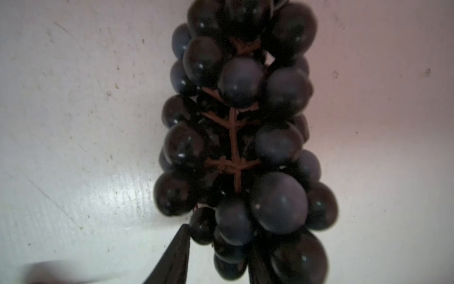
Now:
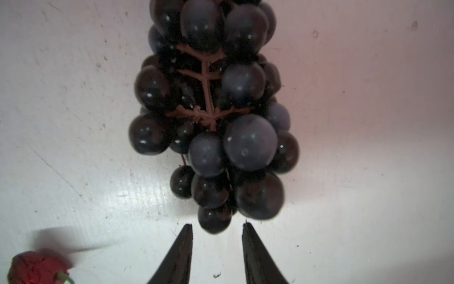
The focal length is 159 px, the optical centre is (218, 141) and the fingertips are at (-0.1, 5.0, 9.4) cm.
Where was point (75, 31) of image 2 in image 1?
[84, 56]
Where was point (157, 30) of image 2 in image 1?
[185, 71]
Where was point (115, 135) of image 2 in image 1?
[123, 167]
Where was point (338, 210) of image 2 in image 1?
[340, 244]
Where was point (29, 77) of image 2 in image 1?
[28, 103]
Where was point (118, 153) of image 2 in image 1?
[125, 185]
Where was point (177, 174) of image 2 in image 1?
[196, 218]
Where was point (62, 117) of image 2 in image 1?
[65, 146]
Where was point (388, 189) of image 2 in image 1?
[389, 224]
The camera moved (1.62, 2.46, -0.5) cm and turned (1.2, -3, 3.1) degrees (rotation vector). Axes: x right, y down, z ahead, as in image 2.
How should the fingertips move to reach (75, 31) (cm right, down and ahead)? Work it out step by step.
In image 1: (84, 56)
Lens distortion: small
With the camera's turn undone = (84, 56) rotated by (-1.2, 3, -3.1) degrees = (95, 70)
Parallax in y = 70 − 31 = 39 px
Pixels from centre = 70 − 141 = -71 px
Depth = (focal length × move down − pixels from centre × move ahead) / parallax = (159 × 2.46 − (-71) × (-0.5)) / 39 = (391.14 − 35.5) / 39 = 355.64 / 39 = 9.1 cm
Right of the camera ≈ -8.2 cm
Down from the camera ≈ -5.9 cm
From the fingertips = (right, down, depth) − fingertips = (-8.2, -5.9, 9.1) − (-0.1, 5.0, 9.4) = (-8.1, -10.9, -0.3) cm
Between the fingers? no
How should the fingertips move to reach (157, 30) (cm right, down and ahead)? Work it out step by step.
In image 1: (185, 71)
Lens distortion: small
With the camera's turn undone = (185, 71) rotated by (-1.2, 3, -3.1) degrees = (190, 77)
Parallax in y = 77 − 30 = 47 px
Pixels from centre = 77 − 141 = -64 px
Depth = (focal length × move down − pixels from centre × move ahead) / parallax = (159 × 2.46 − (-64) × (-0.5)) / 47 = (391.14 − 32) / 47 = 359.14 / 47 = 7.6 cm
Right of the camera ≈ -2.9 cm
Down from the camera ≈ -5.0 cm
From the fingertips = (right, down, depth) − fingertips = (-2.9, -5.0, 7.6) − (-0.1, 5.0, 9.4) = (-2.8, -10.0, -1.8) cm
Between the fingers? no
